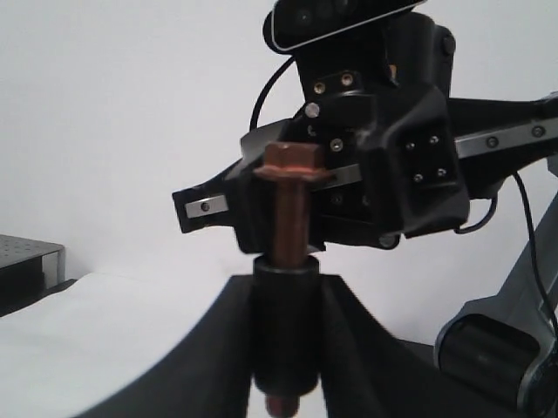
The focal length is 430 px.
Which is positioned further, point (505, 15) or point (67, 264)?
point (67, 264)

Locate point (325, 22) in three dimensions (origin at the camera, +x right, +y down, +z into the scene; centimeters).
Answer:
(2.0, -7.5, 19.3)

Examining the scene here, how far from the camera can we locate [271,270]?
10.3 cm

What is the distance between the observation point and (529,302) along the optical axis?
0.403 m

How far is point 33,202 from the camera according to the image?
0.879 metres

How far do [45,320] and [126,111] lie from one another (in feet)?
1.243

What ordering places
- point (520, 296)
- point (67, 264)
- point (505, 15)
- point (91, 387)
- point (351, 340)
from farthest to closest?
point (67, 264)
point (505, 15)
point (91, 387)
point (520, 296)
point (351, 340)

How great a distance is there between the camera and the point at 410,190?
0.147 m

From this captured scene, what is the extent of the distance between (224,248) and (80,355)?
0.290 metres

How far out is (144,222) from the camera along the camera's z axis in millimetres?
826

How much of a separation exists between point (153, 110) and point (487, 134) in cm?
70.4

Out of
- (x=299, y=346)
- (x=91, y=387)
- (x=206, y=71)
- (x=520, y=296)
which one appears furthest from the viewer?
(x=206, y=71)

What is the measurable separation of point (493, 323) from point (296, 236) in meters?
0.386

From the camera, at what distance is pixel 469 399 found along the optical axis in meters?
0.063

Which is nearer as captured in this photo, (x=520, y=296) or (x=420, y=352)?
(x=520, y=296)

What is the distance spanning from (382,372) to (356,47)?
15.5 cm

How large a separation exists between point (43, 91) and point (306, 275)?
35.08 inches

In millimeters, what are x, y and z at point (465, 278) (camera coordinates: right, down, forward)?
(304, 144, 710)

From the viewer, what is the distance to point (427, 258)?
721mm

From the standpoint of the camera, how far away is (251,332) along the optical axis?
0.347 ft

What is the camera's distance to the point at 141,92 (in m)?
0.787

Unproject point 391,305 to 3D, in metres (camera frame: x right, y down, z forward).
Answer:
(0.193, 0.199, 0.748)

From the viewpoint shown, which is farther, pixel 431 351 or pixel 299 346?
pixel 431 351
